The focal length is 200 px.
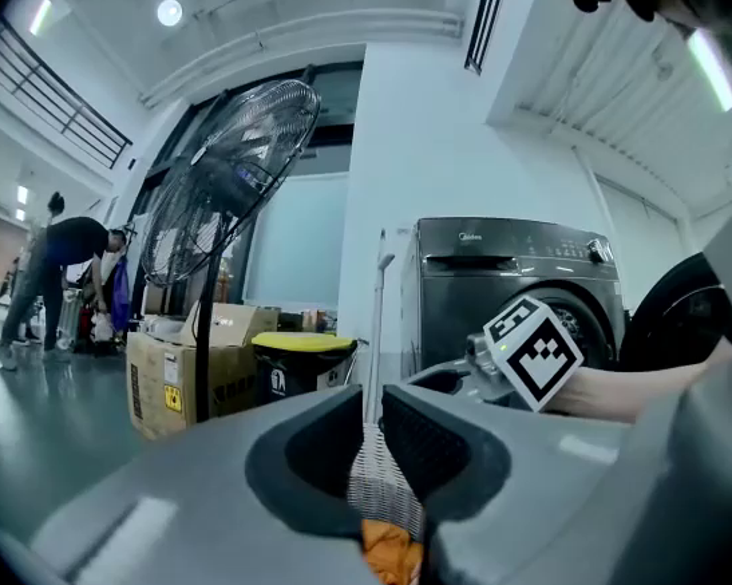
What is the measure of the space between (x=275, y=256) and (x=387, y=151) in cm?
121.2

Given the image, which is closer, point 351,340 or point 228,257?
point 351,340

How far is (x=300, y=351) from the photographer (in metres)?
0.723

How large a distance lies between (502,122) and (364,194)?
5.064 ft

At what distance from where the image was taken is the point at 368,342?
1.063 meters

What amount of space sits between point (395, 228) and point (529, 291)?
93.9 cm

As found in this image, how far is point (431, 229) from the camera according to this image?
389 millimetres

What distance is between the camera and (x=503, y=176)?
1199 mm

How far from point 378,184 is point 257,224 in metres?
1.149

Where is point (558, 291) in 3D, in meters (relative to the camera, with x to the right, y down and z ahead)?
(0.423, 0.000, 0.340)

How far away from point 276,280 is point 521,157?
2292 mm

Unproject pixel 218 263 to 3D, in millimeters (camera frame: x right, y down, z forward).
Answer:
(-438, -85, 521)

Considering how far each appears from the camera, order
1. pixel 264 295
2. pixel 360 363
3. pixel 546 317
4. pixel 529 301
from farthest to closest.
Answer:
pixel 264 295, pixel 360 363, pixel 529 301, pixel 546 317

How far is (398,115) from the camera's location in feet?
4.437

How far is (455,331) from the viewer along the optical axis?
0.345 m

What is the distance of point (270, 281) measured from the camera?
1.558 metres

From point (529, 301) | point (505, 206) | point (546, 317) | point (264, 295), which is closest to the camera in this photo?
point (546, 317)

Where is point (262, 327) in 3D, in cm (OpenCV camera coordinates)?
(-59.6, 20.4, 109.1)

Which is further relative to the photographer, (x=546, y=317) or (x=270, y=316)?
(x=270, y=316)

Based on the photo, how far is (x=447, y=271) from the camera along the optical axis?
368mm

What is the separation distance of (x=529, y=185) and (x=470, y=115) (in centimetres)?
84.5

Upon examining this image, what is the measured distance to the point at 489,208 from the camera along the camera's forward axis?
1.163m

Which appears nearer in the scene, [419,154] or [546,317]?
[546,317]
